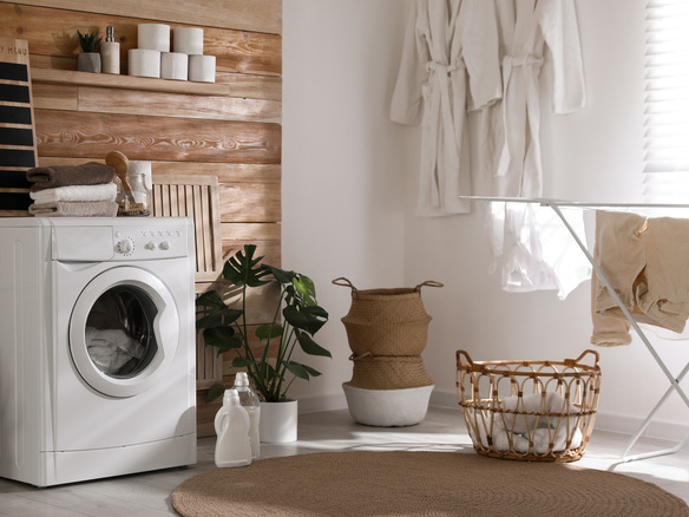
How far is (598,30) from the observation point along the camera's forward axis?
417 centimetres

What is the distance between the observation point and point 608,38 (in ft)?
13.6

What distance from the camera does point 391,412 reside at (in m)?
4.15

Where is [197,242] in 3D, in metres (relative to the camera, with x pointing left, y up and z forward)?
(0.57, 0.06, 4.01)

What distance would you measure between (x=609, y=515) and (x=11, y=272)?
1.86 m

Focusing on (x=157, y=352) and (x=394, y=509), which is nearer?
(x=394, y=509)

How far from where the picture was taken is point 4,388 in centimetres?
316

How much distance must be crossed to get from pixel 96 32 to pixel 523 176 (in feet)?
5.94

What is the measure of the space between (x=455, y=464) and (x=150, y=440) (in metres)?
0.99

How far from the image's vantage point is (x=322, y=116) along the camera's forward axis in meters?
4.58

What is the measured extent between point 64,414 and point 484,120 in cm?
228

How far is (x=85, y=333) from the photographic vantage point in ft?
10.2

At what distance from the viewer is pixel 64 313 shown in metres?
3.02

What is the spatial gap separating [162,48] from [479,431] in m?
1.80

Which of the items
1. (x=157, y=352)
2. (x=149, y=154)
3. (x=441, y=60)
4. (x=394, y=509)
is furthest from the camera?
(x=441, y=60)

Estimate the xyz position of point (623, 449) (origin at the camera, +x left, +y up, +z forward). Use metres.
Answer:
(-1.00, -0.68, 3.73)

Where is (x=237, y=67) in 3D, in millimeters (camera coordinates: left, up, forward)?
(433, 773, 4173)

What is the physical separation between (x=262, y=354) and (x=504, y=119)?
1.39m

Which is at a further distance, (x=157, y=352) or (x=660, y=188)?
(x=660, y=188)

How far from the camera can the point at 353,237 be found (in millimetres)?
4717

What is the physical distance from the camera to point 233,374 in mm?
4106

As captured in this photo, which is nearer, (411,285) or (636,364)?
(636,364)

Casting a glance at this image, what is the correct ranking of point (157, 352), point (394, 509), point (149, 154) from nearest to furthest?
1. point (394, 509)
2. point (157, 352)
3. point (149, 154)
